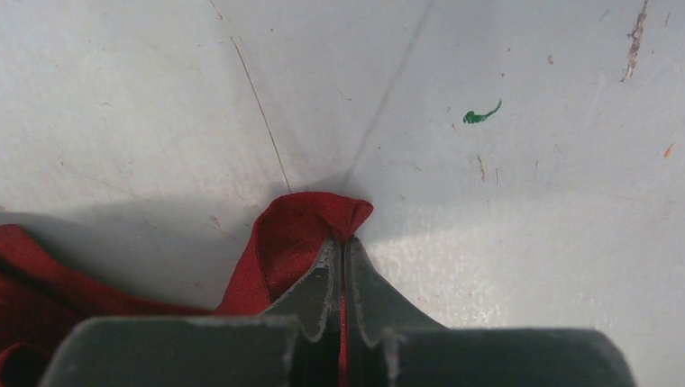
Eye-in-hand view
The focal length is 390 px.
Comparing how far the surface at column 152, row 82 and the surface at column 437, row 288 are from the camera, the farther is the surface at column 437, row 288.
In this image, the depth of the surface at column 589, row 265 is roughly 5.8 in.
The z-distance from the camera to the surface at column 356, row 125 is 5.0 in.
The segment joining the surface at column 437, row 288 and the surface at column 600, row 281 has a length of 2.5 in.
